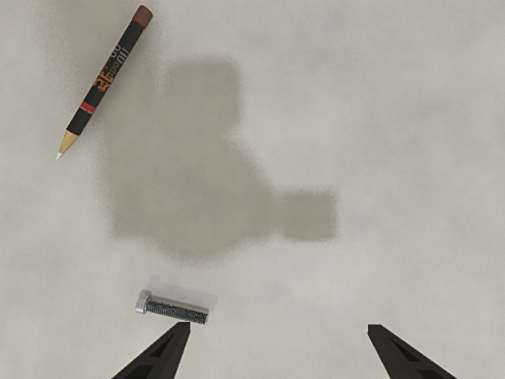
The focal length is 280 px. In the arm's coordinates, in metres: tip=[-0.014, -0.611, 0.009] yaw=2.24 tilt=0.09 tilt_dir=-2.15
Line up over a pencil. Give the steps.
Pencil: pixel (106, 77)
Spot straight below the gripper: (274, 265)
Offset right in the image ≈ -0.113 m
Offset up in the image ≈ 0.126 m
Image right, in the arm's axes = (cos(yaw), sin(yaw)) = (cos(2.24), sin(2.24)) = (-0.620, 0.784)
Image up, in the arm's axes = (-sin(yaw), cos(yaw)) = (-0.784, -0.620)
Move = offset right × image right + offset up × image up = -0.113 × (-0.620, 0.784) + 0.126 × (-0.784, -0.620) = (-0.029, -0.167) m
New position = tip + move = (-0.014, -0.611) + (-0.029, -0.167) = (-0.043, -0.778) m
Distance to move = √((-0.029)² + (-0.167)²) = 0.169 m
Already lined up (within 0.02 m)? 0.169 ≥ 0.02, so no
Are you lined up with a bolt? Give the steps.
Bolt: pixel (169, 310)
Spot straight below the gripper: (274, 265)
Offset right in the image ≈ -0.071 m
Offset up in the image ≈ -0.030 m
Image right, in the arm's axes = (cos(yaw), sin(yaw)) = (cos(2.24), sin(2.24)) = (-0.620, 0.784)
Image up, in the arm's axes = (-sin(yaw), cos(yaw)) = (-0.784, -0.620)
Move = offset right × image right + offset up × image up = -0.071 × (-0.620, 0.784) + (-0.030) × (-0.784, -0.620) = (0.068, -0.037) m
New position = tip + move = (-0.014, -0.611) + (0.068, -0.037) = (0.054, -0.648) m
Distance to move = √(0.068² + (-0.037)²) = 0.077 m
Lined up (within 0.02 m)? 0.077 ≥ 0.02, so no
